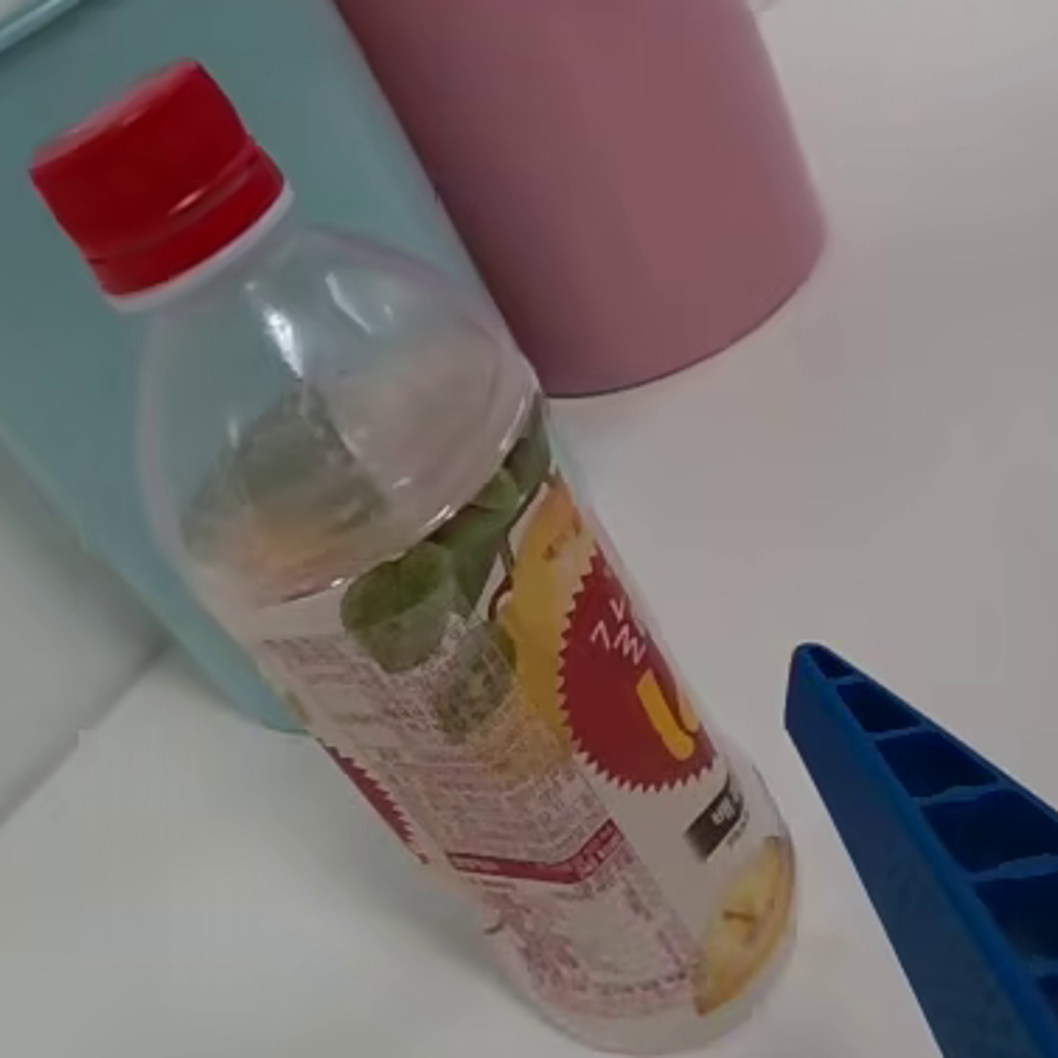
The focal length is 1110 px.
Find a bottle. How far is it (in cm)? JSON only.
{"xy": [366, 478], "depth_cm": 15.9}
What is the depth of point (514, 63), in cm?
34.4
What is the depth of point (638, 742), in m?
0.192
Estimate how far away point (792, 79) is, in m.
0.551
